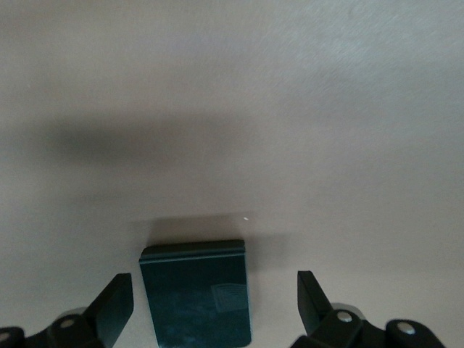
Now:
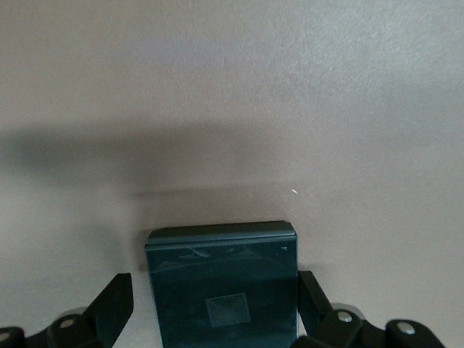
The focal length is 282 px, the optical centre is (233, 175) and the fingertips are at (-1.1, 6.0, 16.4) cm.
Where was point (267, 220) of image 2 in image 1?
[227, 239]
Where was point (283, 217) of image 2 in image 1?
[239, 237]
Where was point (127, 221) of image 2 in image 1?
[126, 240]
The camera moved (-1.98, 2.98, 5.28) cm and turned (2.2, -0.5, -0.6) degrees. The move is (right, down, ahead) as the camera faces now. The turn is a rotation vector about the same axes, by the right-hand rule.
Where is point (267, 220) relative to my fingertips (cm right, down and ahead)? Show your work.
Match in image 1: (227, 239)
Lens distortion: small
With the camera's turn undone = (227, 239) rotated by (-2.2, 0.5, 0.6) degrees = (229, 250)
Disparity in x = 229 - 267 = -38 px
Pixels from centre = 229 - 233 = -4 px
Depth = (focal length · move right - pixels from centre · move ahead) / disparity = (282 · (-1.98) - (-4) · 5.28) / (-38) = (-558.36 - (-21.12)) / (-38) = -537.24 / (-38) = 14.1 cm
Right of the camera = (x - centre x) · depth / focal length = (267 - 233) · 14.1 / 282 = 1.7 cm
Down from the camera = (y - centre y) · depth / focal length = (220 - 175) · 14.1 / 282 = 2.2 cm
Offset = (right, down, depth) - fingertips = (1.7, 2.2, 14.1) - (-1.1, 6.0, 16.4) = (2.8, -3.8, -2.3) cm
Between the fingers? no
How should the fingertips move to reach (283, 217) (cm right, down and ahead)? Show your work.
Match in image 1: (239, 237)
Lens distortion: small
With the camera's turn undone = (239, 237) rotated by (-2.2, 0.5, 0.6) degrees = (241, 249)
Disparity in x = 241 - 283 = -42 px
Pixels from centre = 241 - 233 = 8 px
Depth = (focal length · move right - pixels from centre · move ahead) / disparity = (282 · (-1.98) - 8 · 5.28) / (-42) = (-558.36 - 42.24) / (-42) = -600.6 / (-42) = 14.3 cm
Right of the camera = (x - centre x) · depth / focal length = (283 - 233) · 14.3 / 282 = 2.5 cm
Down from the camera = (y - centre y) · depth / focal length = (217 - 175) · 14.3 / 282 = 2.1 cm
Offset = (right, down, depth) - fingertips = (2.5, 2.1, 14.3) - (-1.1, 6.0, 16.4) = (3.6, -3.9, -2.1) cm
Between the fingers? no
